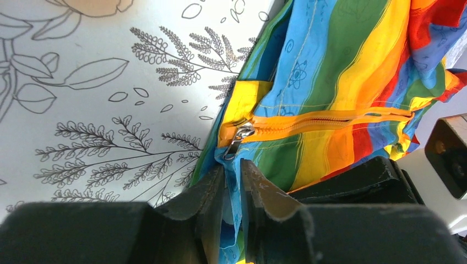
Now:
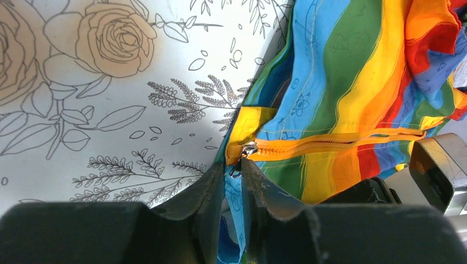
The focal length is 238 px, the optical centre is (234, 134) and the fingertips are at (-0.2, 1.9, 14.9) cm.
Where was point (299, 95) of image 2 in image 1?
[295, 63]
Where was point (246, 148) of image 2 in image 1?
[241, 130]
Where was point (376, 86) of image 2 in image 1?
[378, 59]
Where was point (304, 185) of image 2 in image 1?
[300, 164]
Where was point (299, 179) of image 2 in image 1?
[295, 158]
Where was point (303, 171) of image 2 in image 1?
[299, 151]
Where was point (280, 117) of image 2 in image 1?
[277, 89]
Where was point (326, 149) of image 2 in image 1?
[323, 128]
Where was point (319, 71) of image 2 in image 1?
[318, 35]
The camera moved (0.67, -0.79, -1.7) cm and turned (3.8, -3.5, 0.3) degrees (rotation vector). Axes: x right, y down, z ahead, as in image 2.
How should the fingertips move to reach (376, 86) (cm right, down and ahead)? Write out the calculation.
Match in image 1: (378, 59)
Lens distortion: small
With the camera's turn undone = (378, 59) rotated by (-3.8, 3.5, -0.3) degrees = (395, 73)
Disparity in x = 395 - 376 = 19 px
Pixels from centre = 395 - 234 = 161 px
Depth = (focal length * move right - pixels from centre * move ahead) / disparity = (238 * 0.67 - 161 * (-1.7)) / 19 = (159.46 - (-273.7)) / 19 = 433.16 / 19 = 22.8 cm
Right of the camera: about 13.8 cm
Down from the camera: about -4.7 cm
Offset = (right, down, depth) - fingertips = (13.8, -4.7, 22.8) - (-0.2, 1.9, 14.9) = (14.0, -6.6, 7.9) cm
Would the fingertips close on that exact spot? no
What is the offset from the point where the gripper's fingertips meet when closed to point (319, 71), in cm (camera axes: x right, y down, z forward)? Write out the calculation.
Match in image 1: (318, 35)
Lens distortion: small
With the camera's turn undone = (318, 35) rotated by (-3.8, 3.5, -0.3) degrees = (332, 51)
Disparity in y = 51 - 71 = -20 px
Pixels from centre = 51 - 134 = -83 px
Depth = (focal length * move down - pixels from centre * move ahead) / disparity = (238 * (-0.79) - (-83) * (-1.7)) / (-20) = (-188.02 - 141.1) / (-20) = -329.12 / (-20) = 16.5 cm
Right of the camera = (x - centre x) * depth / focal length = (319 - 234) * 16.5 / 238 = 5.9 cm
Down from the camera = (y - centre y) * depth / focal length = (71 - 134) * 16.5 / 238 = -4.4 cm
Offset = (right, down, depth) - fingertips = (5.9, -4.4, 16.5) - (-0.2, 1.9, 14.9) = (6.1, -6.3, 1.6) cm
Would the fingertips close on that exact spot? no
